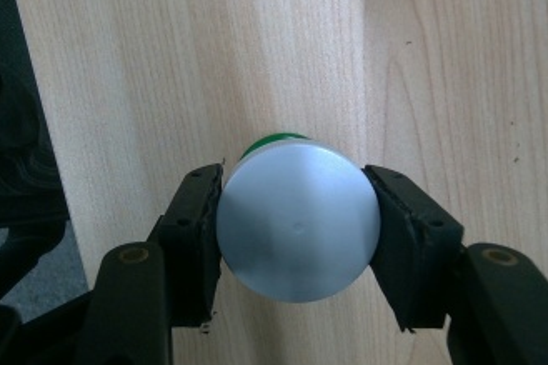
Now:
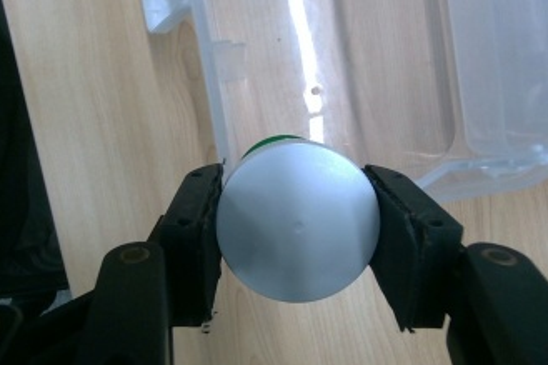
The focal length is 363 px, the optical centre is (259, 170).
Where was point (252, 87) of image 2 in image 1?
out of view
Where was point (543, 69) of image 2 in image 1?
out of view
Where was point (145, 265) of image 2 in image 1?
on the gripper
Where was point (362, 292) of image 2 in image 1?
out of view
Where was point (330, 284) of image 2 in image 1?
moved
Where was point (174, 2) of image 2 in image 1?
out of view
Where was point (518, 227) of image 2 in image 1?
out of view
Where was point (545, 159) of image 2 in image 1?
out of view
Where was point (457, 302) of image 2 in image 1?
on the gripper
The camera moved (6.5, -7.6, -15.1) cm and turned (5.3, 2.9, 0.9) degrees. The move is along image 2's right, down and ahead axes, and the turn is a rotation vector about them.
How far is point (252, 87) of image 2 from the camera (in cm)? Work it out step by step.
Same point in image 1: out of view, so can't triangulate
Depth ≈ 28.1 cm
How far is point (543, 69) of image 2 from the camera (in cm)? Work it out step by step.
Same point in image 1: out of view, so can't triangulate
Depth ≈ 28.8 cm
